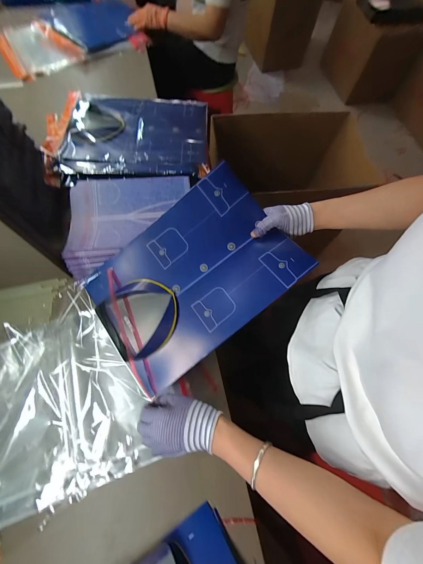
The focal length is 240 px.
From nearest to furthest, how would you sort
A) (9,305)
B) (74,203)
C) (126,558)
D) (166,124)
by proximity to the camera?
(126,558) < (9,305) < (74,203) < (166,124)

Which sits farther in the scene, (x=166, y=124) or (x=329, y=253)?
(x=329, y=253)

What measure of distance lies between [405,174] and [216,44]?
1.77 meters

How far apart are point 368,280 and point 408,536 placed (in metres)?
0.23

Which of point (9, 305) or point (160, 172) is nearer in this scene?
point (9, 305)

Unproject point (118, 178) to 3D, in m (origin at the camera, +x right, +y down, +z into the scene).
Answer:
(-0.242, -0.271, 0.629)

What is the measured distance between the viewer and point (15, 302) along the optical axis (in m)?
0.54

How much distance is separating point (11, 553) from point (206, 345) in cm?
46.1

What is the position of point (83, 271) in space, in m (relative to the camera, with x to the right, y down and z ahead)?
(-0.296, -0.025, 0.557)

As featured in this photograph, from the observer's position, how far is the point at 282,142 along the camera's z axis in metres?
1.12

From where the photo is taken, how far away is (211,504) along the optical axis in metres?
0.43

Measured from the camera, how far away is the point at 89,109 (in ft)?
2.47

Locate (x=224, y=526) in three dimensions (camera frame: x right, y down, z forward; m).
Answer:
(0.023, 0.427, 0.421)

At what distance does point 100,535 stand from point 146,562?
0.09 metres

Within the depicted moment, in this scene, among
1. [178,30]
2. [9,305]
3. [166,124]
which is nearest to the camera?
[9,305]

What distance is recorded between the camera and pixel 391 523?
9.59 inches

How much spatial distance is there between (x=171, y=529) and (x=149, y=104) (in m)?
1.07

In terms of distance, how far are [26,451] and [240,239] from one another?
0.56 meters

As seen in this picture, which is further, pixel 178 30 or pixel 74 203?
pixel 178 30

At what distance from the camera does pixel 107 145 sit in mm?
695

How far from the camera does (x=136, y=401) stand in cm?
47.5

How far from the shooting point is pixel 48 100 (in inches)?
39.63

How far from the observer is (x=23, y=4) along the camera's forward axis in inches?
47.04
